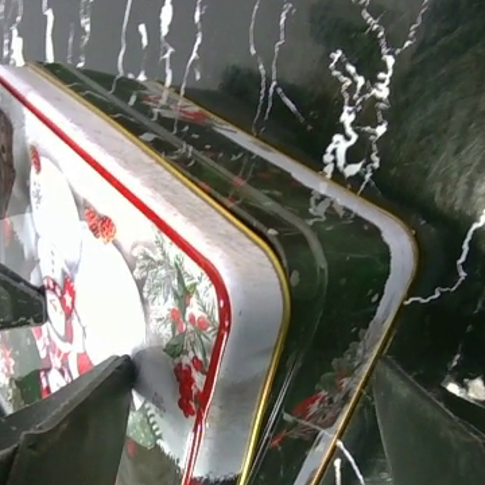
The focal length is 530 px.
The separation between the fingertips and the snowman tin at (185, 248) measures 4.6 centimetres.
